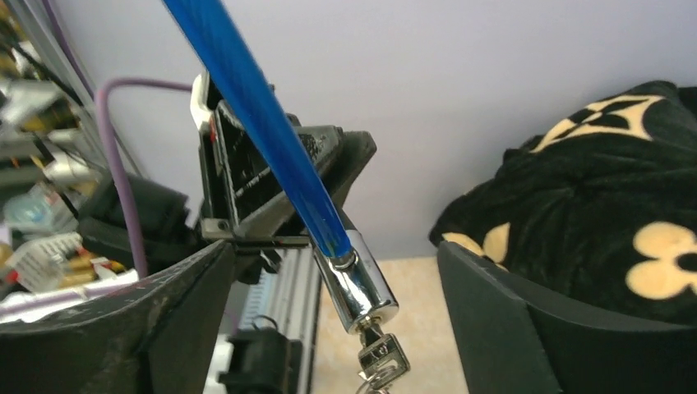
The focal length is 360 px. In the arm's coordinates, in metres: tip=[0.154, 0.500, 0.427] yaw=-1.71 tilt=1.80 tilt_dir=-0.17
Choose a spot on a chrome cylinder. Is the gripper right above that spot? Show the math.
Chrome cylinder: at (362, 279)
Where the gripper would land: (340, 255)
Error right in the image ≈ 0.009 m
Error up in the image ≈ -0.007 m
Image right, in the arm's axes = (cos(yaw), sin(yaw)) = (cos(-1.71), sin(-1.71)) = (-0.139, -0.990)
Image up, in the arm's axes = (-sin(yaw), cos(yaw)) = (0.990, -0.139)
Move = error right × image right + error up × image up = 0.009 × (-0.139, -0.990) + (-0.007) × (0.990, -0.139) = (-0.008, -0.008) m
Target = tip + move = (0.154, 0.500) + (-0.008, -0.008) = (0.146, 0.492) m
Distance to move = √((-0.008)² + (-0.008)²) = 0.011 m
Lined up (within 0.02 m)? 0.011 < 0.02, so yes
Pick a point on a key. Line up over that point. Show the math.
Key: at (382, 358)
Where the gripper would land: (340, 255)
Error right in the image ≈ 0.015 m
Error up in the image ≈ -0.034 m
Image right, in the arm's axes = (cos(yaw), sin(yaw)) = (cos(-1.71), sin(-1.71)) = (-0.139, -0.990)
Image up, in the arm's axes = (-sin(yaw), cos(yaw)) = (0.990, -0.139)
Move = error right × image right + error up × image up = 0.015 × (-0.139, -0.990) + (-0.034) × (0.990, -0.139) = (-0.036, -0.010) m
Target = tip + move = (0.154, 0.500) + (-0.036, -0.010) = (0.118, 0.490) m
Distance to move = √((-0.036)² + (-0.010)²) = 0.037 m
Lined up before the move (within 0.02 m)? 0.037 ≥ 0.02, so no
